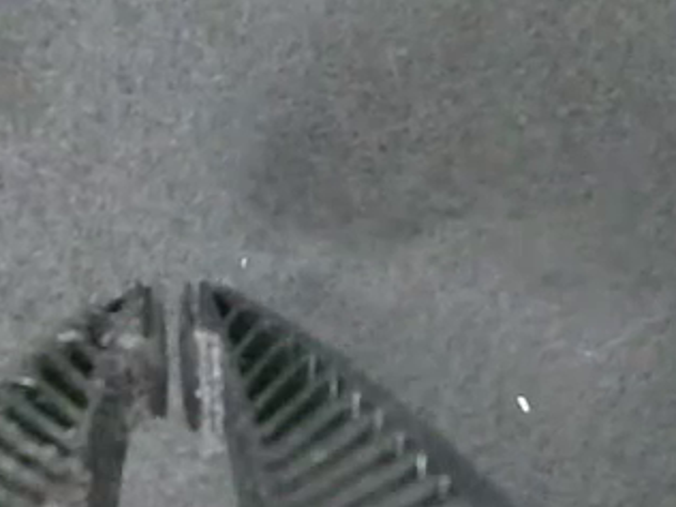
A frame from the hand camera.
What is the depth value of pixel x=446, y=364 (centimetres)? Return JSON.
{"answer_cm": 15.2}
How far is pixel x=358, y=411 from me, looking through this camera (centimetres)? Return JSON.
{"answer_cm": 10.4}
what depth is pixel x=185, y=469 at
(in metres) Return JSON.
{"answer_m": 0.157}
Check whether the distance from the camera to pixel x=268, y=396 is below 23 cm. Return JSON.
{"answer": true}
